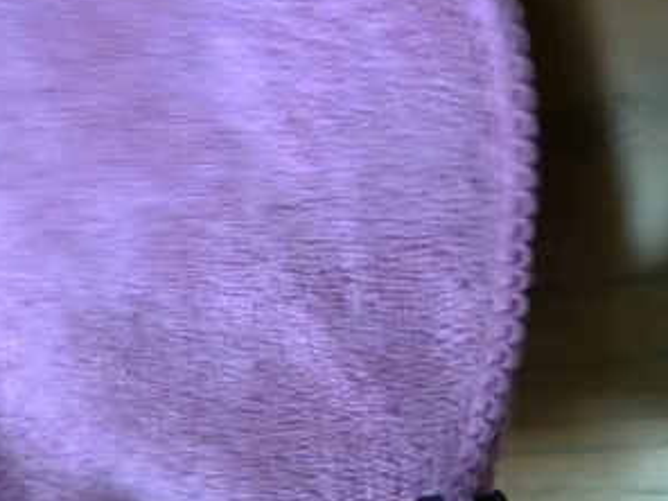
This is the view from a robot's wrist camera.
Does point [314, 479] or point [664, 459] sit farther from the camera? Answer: Point [314, 479].
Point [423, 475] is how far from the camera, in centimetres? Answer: About 11.0 centimeters.
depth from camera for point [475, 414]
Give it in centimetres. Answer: About 10.2 centimeters.
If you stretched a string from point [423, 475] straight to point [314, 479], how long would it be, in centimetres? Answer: About 2.4 centimeters.
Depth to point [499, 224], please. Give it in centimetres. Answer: About 9.4 centimeters.
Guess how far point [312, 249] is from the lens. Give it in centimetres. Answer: About 11.4 centimeters.
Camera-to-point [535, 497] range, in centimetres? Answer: About 11.0 centimeters.
